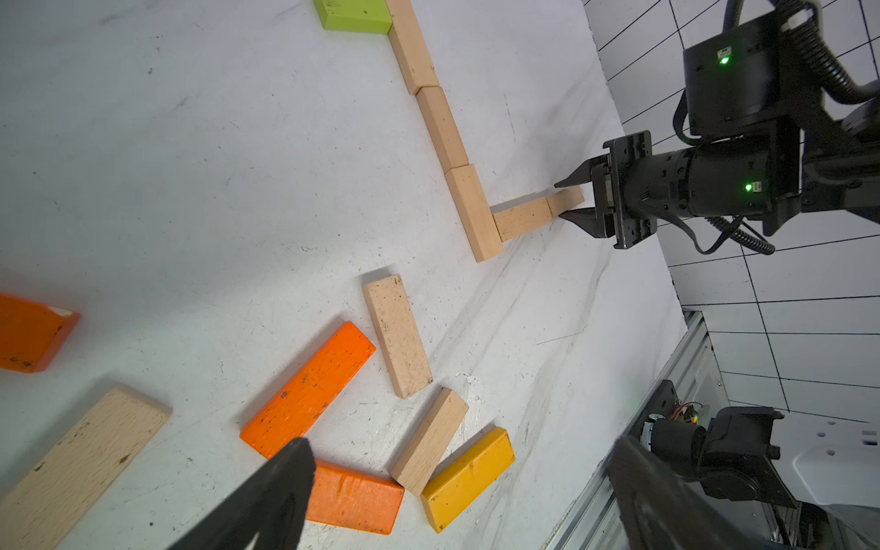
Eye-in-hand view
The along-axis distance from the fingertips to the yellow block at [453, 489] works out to 8.8 cm.
